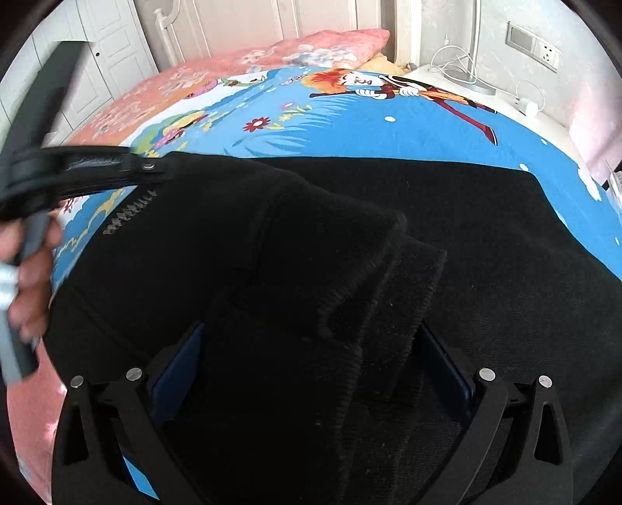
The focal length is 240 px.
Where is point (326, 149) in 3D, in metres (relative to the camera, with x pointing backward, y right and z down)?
(-0.205, 0.013, -0.100)

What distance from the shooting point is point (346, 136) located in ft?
0.70

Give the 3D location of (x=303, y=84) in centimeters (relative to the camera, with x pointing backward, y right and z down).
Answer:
(-32.1, -1.5, -28.8)

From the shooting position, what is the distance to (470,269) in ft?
0.38

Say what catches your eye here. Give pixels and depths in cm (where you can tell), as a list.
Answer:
- white nightstand (513, 111)
- blue cartoon bedsheet (349, 128): 22.3 cm

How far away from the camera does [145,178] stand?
5.45 inches

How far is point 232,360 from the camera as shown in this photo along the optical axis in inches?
3.43

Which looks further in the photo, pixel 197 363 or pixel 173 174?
pixel 173 174

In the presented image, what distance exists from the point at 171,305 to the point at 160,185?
0.335 feet

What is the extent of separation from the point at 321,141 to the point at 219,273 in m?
0.17

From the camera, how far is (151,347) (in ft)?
0.32

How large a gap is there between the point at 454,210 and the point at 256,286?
12.7 centimetres

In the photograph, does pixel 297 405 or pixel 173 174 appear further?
pixel 173 174

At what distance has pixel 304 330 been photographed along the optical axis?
0.289 feet

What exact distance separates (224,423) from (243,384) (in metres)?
0.02

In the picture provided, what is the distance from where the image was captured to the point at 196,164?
148 mm

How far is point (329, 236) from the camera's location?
3.84 inches

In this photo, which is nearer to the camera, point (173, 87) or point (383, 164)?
point (383, 164)
